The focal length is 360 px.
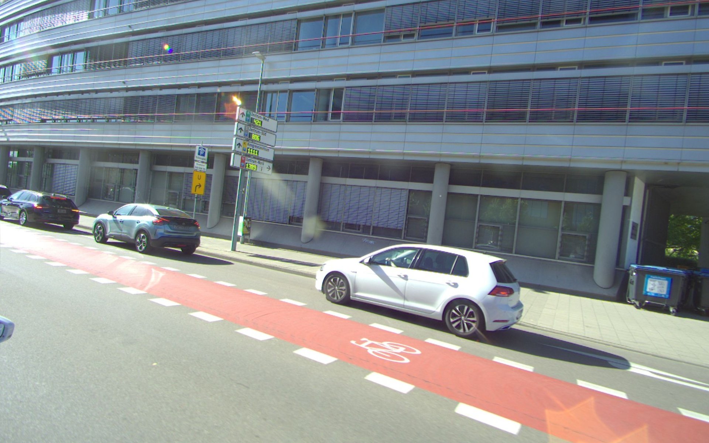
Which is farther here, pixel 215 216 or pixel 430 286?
pixel 215 216

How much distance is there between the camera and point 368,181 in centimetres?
1664

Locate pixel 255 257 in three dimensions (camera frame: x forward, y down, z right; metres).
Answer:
(13.41, 0.90, -3.70)

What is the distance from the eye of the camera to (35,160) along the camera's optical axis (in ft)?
88.1

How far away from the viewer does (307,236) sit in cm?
1710

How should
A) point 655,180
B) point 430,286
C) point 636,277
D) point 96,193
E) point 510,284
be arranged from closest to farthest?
point 510,284, point 430,286, point 636,277, point 655,180, point 96,193

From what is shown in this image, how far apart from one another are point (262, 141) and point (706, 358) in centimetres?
1401

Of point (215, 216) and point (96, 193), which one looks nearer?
point (215, 216)

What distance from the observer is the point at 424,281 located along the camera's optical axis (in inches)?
256

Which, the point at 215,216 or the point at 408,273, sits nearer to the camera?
the point at 408,273

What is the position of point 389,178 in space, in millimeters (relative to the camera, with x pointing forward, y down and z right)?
(16440, -2284, 1497)

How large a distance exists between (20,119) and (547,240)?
118 ft

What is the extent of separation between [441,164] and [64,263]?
12.4 m

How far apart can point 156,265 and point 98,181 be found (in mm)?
26094

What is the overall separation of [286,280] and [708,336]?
10361 mm

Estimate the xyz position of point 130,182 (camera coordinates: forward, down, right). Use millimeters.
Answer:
(23792, -3063, -14732)

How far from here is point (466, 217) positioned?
50.2ft

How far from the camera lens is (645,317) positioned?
10.1m

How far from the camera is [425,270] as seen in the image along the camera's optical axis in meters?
6.60

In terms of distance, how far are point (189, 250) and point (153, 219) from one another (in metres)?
1.73

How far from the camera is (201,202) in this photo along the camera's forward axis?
20731mm

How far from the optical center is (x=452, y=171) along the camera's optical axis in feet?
50.3

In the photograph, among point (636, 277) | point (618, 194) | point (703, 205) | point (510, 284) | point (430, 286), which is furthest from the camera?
point (703, 205)
